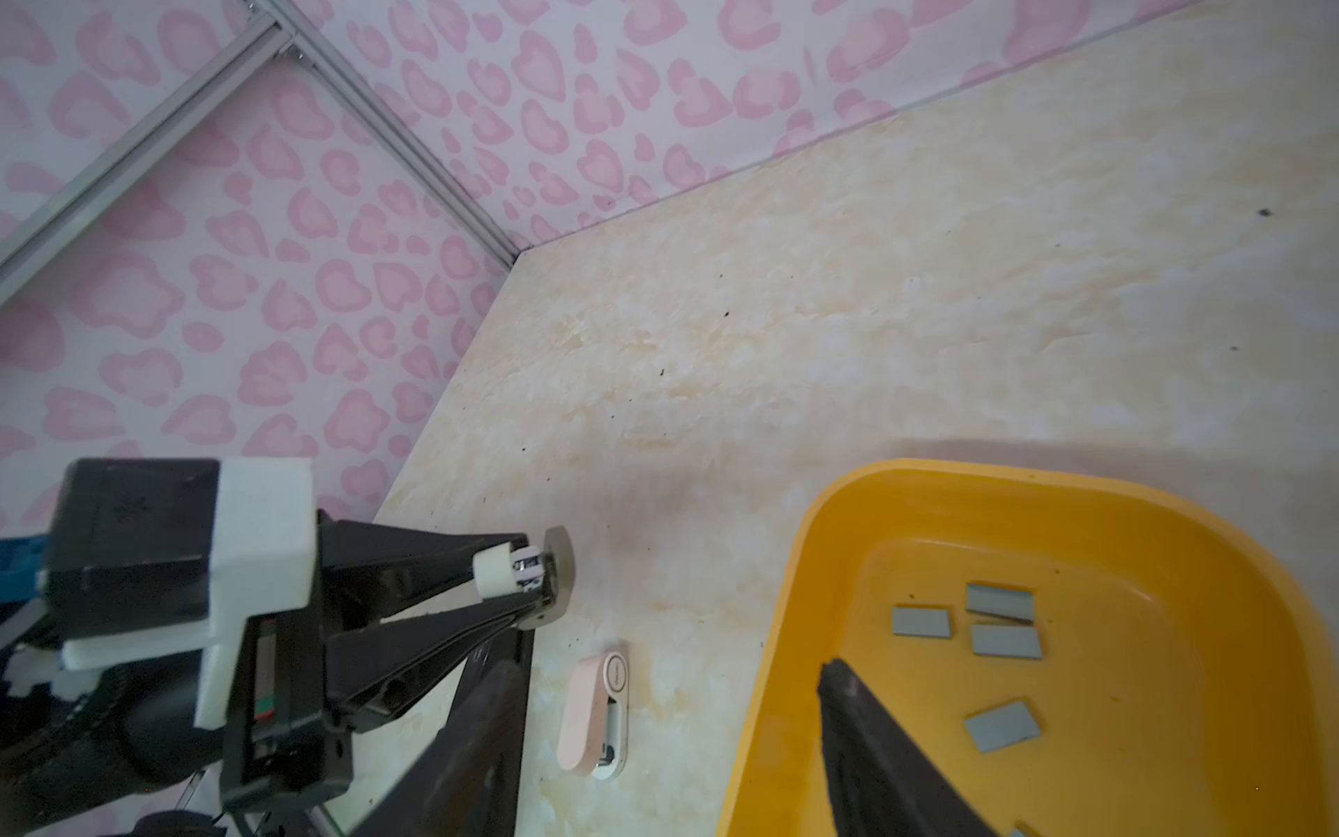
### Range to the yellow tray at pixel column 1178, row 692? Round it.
About 19 centimeters.

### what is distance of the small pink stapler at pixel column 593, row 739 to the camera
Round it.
About 28 centimeters.

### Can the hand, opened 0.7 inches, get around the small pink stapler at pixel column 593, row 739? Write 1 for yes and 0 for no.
0

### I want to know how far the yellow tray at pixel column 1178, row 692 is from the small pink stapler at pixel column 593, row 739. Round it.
About 28 centimeters.

